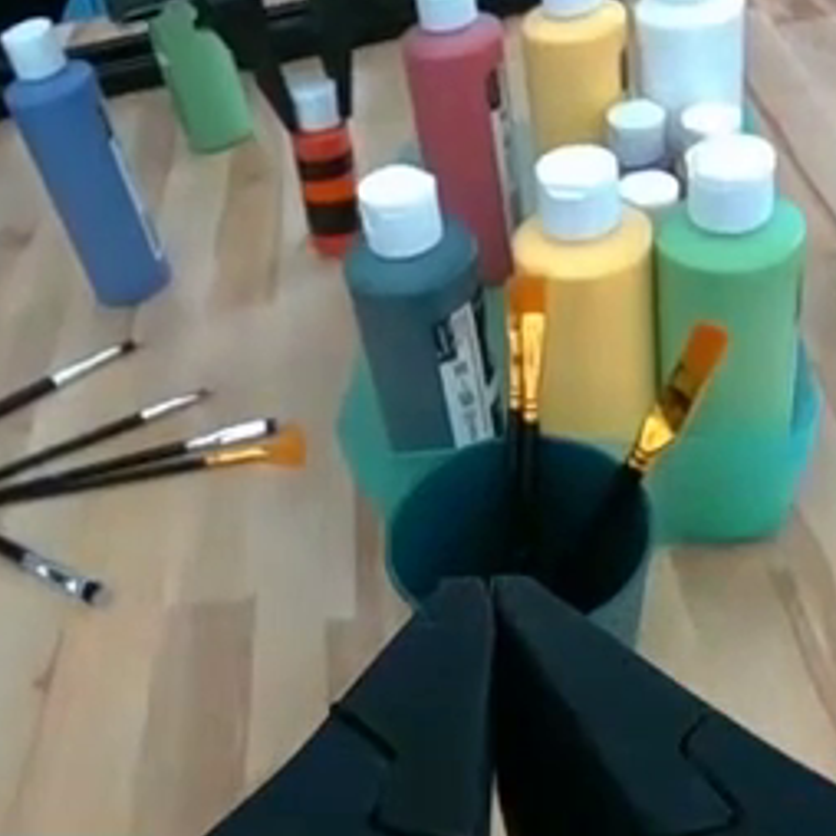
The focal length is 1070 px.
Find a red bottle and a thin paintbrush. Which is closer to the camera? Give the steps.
Red bottle: pixel (459, 41), depth ≈ 50.0 cm
Thin paintbrush: pixel (159, 409), depth ≈ 56.4 cm
Compare the depths: 50.0 < 56.4
Answer: red bottle
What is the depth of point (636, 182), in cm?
45.6
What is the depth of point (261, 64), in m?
0.57
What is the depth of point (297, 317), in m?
0.61
